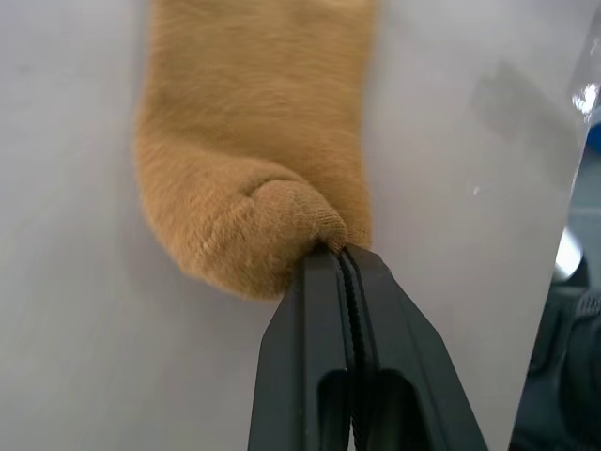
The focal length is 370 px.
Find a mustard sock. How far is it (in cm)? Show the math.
Position in the image: (254, 141)
Edges: (135, 146), (359, 150)
Size in the image = √((359 - 135)² + (150 - 146)²) = 224 px
Real size ≈ 7.4 cm
Distance from the camera = focal length × real size / size in the image = 370 × 7.4 / 224 = 12.2 cm
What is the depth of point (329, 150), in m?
0.13
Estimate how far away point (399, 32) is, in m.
0.17
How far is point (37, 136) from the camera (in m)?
0.10
